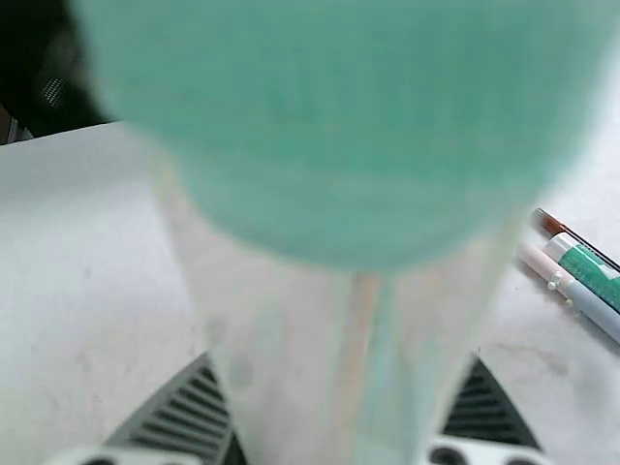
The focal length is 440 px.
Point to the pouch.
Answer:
[339, 194]

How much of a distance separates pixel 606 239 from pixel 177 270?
28.5 cm

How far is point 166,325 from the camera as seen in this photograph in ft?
0.838

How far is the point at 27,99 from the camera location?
49.4 cm

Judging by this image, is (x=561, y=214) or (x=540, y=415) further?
(x=561, y=214)

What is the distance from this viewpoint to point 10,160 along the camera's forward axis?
373mm

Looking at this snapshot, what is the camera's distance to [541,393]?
0.223 m

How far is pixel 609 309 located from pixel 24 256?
36.8cm

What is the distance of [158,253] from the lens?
0.967 ft

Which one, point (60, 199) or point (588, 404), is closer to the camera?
point (588, 404)

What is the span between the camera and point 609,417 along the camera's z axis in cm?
21.4

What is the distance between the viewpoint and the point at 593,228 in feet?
0.986

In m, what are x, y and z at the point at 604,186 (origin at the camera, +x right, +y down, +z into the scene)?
(0.220, -0.036, 0.329)

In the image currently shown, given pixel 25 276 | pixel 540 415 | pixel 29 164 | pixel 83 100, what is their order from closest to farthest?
1. pixel 540 415
2. pixel 25 276
3. pixel 29 164
4. pixel 83 100

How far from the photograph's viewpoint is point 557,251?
276 millimetres

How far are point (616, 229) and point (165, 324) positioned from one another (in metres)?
0.302

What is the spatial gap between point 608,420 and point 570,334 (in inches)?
1.90

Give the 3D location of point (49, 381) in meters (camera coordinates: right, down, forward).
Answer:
(-0.139, 0.079, 0.234)
